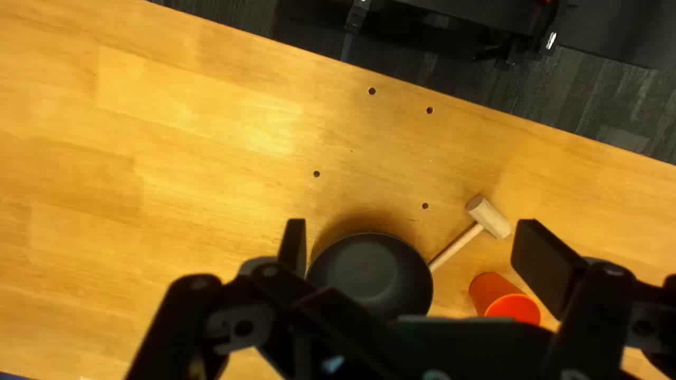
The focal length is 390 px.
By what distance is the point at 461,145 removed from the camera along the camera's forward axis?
1.710 feet

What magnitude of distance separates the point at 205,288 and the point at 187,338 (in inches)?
0.73

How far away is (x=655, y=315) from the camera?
11.1 centimetres

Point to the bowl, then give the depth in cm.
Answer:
[370,269], 56.6 cm

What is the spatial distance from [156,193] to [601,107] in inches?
56.17

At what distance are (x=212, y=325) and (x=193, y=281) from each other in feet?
0.044

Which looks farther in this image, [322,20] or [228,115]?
[322,20]

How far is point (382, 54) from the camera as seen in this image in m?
1.281

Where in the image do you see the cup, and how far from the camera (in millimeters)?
[504, 301], 541 millimeters

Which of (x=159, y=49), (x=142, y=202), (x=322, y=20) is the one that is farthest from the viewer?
(x=322, y=20)

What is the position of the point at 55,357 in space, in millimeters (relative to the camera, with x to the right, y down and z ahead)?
(-446, 260, 610)

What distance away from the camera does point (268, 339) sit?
11.6 cm

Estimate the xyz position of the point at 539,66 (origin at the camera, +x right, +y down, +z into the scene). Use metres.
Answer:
(0.667, -0.417, 1.294)

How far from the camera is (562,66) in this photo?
4.246 ft

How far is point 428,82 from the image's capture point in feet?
4.283

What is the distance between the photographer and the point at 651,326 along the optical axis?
0.112m

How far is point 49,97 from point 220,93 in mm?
225

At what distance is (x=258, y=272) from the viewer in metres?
0.114

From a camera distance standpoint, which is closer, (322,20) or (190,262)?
(190,262)
